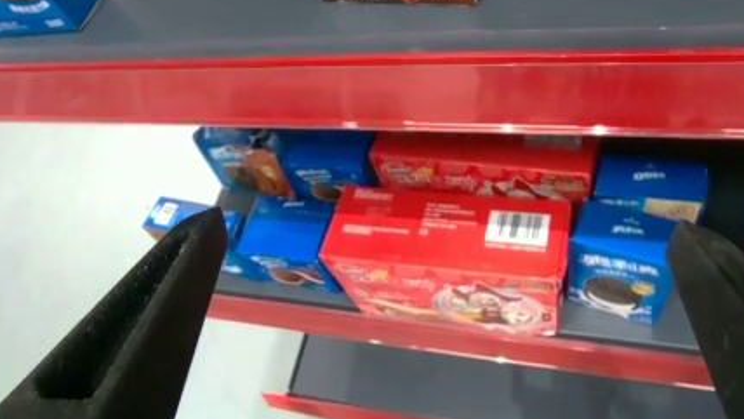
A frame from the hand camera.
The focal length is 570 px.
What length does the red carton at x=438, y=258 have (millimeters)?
238 millimeters
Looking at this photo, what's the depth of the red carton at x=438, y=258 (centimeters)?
54.5 centimeters
